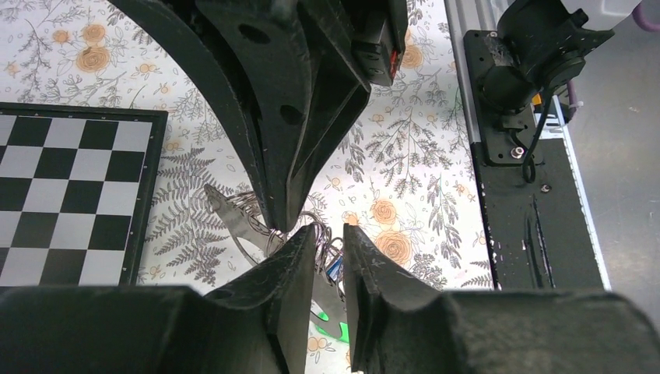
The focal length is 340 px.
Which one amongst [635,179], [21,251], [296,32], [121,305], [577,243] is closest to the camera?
[121,305]

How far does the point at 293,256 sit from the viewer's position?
0.101 meters

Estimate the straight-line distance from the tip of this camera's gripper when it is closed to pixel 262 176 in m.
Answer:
0.038

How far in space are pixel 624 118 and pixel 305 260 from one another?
526 mm

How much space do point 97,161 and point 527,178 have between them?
47.8cm

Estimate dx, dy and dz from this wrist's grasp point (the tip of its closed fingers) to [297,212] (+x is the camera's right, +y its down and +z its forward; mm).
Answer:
(-14, -8, 14)

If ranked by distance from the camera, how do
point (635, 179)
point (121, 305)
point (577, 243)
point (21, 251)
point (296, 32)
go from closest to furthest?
point (121, 305) → point (296, 32) → point (21, 251) → point (577, 243) → point (635, 179)

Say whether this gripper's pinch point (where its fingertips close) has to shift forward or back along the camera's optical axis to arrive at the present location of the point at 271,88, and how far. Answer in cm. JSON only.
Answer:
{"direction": "back", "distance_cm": 5.4}

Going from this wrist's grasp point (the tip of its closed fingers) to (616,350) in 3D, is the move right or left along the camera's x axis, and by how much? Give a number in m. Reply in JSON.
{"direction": "right", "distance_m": 0.028}

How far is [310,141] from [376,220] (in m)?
0.253

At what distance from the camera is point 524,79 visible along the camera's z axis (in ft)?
1.114

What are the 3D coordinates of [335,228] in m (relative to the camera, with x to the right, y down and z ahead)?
(0.004, 0.042, 0.369)

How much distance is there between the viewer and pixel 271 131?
11.3 centimetres

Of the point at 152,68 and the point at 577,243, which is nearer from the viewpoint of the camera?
the point at 577,243

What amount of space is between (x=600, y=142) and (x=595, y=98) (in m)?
0.067

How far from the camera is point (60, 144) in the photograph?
35.5 centimetres

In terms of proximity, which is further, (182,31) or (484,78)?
(484,78)

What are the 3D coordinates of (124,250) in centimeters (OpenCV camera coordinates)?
(-20.4, 5.9, 32.7)

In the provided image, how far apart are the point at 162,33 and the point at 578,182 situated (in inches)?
18.50

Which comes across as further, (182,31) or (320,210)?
(320,210)

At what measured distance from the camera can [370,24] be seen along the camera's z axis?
0.354ft

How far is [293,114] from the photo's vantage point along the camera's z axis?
4.17 inches

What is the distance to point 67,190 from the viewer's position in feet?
1.118

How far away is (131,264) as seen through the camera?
32.3 cm

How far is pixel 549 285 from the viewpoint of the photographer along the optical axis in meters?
0.363

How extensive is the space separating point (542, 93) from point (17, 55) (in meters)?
0.617

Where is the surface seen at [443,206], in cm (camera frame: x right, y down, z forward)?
(12.9, 1.9, 38.5)
